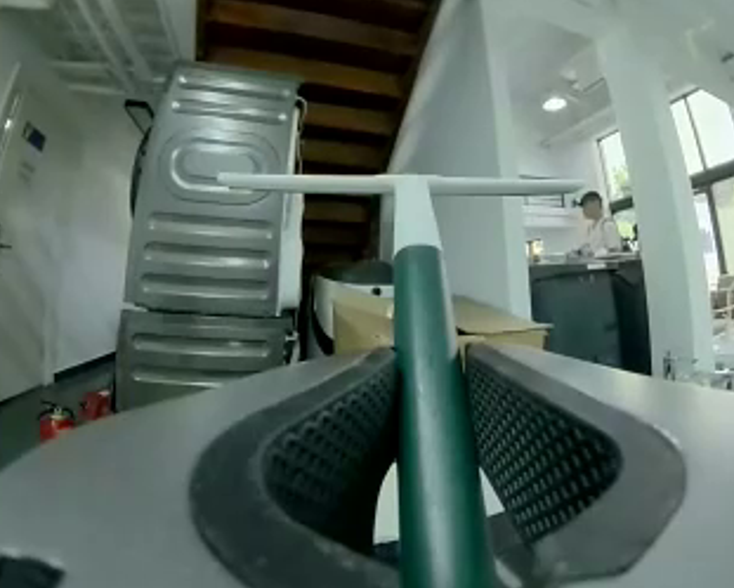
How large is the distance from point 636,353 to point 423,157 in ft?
5.367

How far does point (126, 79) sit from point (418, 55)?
2.085 m

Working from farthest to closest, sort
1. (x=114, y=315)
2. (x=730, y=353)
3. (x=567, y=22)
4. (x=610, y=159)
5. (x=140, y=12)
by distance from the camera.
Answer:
(x=610, y=159) → (x=114, y=315) → (x=140, y=12) → (x=567, y=22) → (x=730, y=353)

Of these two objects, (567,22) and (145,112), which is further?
(145,112)

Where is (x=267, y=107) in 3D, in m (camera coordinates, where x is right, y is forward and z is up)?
(-0.359, 1.092, 0.613)

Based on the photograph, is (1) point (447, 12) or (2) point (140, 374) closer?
(2) point (140, 374)

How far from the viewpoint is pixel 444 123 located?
5.683 ft

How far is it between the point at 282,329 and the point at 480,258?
0.836 metres

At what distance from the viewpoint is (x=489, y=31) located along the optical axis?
1.274 metres

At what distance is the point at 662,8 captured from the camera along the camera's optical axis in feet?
4.293

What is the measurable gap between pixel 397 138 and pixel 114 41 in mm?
1943

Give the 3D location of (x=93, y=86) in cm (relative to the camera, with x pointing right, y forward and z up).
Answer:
(-221.5, 214.9, 141.5)

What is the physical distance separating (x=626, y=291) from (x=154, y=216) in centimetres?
211.1

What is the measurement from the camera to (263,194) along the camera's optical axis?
1.111m

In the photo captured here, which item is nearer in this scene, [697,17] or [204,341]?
[204,341]

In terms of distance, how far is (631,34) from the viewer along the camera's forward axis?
4.106 ft

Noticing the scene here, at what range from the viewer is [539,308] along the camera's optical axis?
4.745 ft

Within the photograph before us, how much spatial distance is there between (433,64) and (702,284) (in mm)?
1934

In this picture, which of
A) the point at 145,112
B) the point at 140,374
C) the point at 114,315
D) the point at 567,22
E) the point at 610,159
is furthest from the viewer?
the point at 610,159

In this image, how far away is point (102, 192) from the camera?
256.5cm

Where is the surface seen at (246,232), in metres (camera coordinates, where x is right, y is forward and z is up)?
(-0.382, 1.108, 0.180)

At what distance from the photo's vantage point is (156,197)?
102.6 cm

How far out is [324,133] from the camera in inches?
84.22
